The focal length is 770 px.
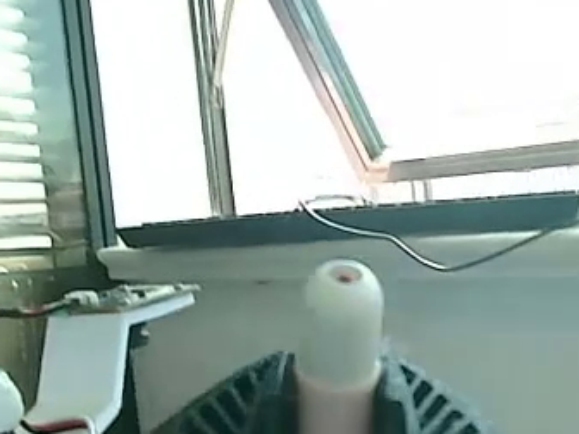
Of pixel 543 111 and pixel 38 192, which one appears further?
pixel 543 111

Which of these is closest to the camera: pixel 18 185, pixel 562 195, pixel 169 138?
pixel 562 195

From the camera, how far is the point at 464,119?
1.09 metres

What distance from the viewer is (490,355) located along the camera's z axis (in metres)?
0.56

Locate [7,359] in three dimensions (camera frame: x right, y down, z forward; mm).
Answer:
(-279, 142, 805)

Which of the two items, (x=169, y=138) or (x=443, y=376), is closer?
(x=443, y=376)

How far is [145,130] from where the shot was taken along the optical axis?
93.4 centimetres

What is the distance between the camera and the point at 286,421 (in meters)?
0.12

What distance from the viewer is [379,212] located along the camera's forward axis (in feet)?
1.95

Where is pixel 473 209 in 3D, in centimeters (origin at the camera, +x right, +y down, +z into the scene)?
(13.2, -0.6, 54.8)

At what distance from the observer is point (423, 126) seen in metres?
1.15

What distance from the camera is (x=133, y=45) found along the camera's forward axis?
935mm

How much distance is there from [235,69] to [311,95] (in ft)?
0.51

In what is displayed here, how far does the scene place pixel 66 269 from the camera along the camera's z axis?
0.88 m

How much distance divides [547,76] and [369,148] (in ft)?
1.04

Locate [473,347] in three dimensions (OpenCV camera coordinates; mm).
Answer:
(138, 98, 572)

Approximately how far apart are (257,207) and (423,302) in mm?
489

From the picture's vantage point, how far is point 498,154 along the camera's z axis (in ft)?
3.47

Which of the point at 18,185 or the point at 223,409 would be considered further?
the point at 18,185

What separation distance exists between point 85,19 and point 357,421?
0.83 m

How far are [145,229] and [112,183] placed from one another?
123 mm

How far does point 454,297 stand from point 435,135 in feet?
1.96

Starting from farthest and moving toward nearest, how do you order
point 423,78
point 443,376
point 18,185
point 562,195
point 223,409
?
point 423,78 > point 18,185 > point 443,376 > point 562,195 > point 223,409
